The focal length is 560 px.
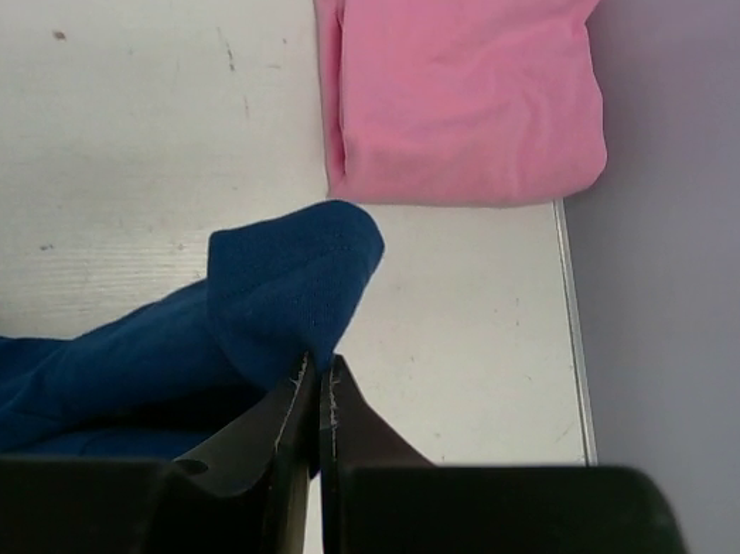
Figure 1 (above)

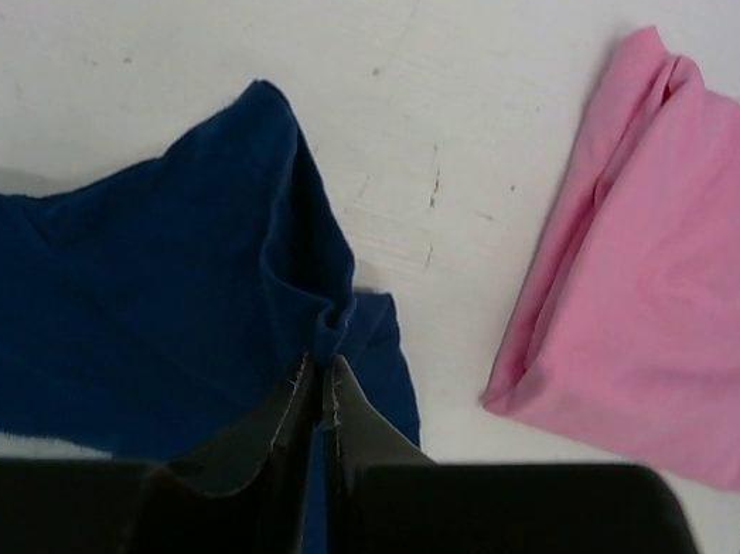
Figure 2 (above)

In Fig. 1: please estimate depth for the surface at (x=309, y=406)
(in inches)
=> approx. 4.3 inches
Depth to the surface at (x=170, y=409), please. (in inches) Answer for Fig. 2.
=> approx. 11.2 inches
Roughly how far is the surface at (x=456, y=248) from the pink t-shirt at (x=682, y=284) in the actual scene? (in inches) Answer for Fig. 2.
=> approx. 5.0 inches
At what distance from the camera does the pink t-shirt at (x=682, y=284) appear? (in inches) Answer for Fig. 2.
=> approx. 12.3 inches
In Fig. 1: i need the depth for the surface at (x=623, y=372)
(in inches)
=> approx. 20.1 inches
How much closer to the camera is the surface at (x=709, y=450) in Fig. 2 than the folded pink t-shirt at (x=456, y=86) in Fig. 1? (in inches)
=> 4.9 inches
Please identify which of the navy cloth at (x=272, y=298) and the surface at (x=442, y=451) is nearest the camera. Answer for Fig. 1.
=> the navy cloth at (x=272, y=298)
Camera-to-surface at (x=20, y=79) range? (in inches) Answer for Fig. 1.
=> approx. 13.7 inches
